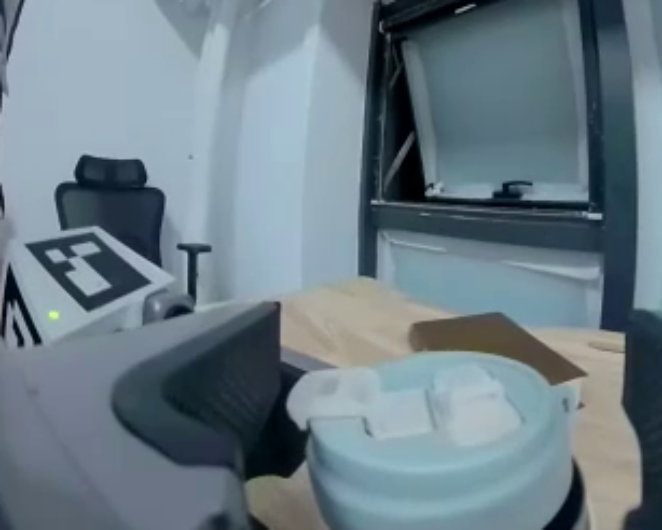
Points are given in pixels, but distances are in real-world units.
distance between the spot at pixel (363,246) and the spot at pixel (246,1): 58.1 in
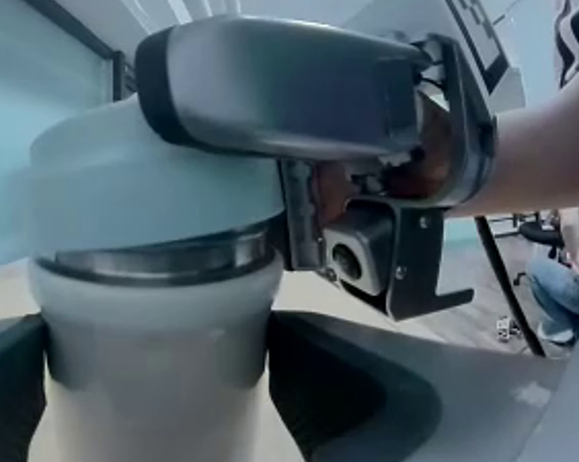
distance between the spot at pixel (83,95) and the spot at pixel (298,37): 70.2 in
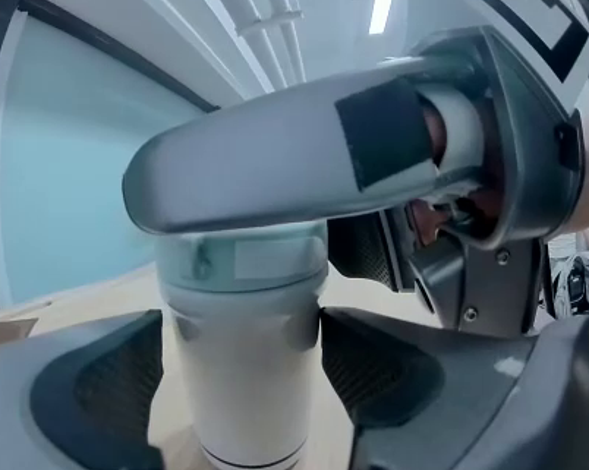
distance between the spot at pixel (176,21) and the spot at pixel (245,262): 53.6 in
